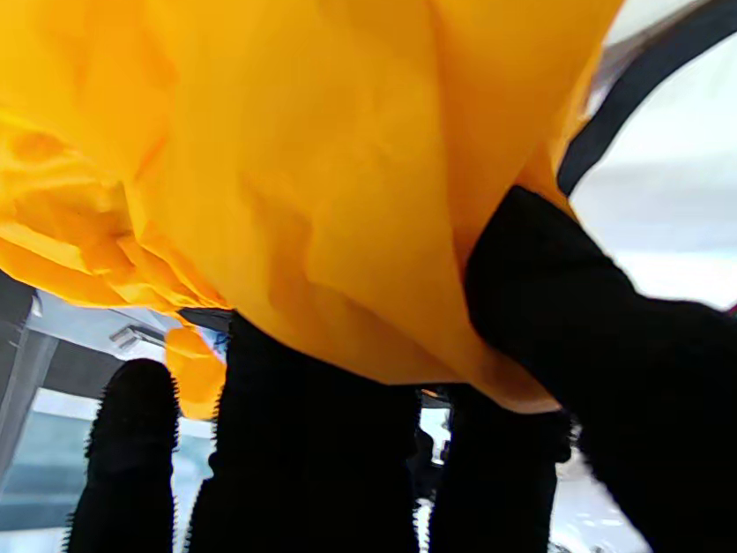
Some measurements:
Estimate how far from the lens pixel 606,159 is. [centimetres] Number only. 28.6
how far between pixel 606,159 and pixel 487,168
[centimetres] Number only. 24.3
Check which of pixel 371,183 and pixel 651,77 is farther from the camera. pixel 651,77
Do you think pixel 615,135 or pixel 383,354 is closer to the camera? pixel 383,354
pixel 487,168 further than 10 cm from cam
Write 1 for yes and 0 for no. 0
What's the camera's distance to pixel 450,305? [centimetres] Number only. 8.1
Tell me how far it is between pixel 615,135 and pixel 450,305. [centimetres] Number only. 23.6
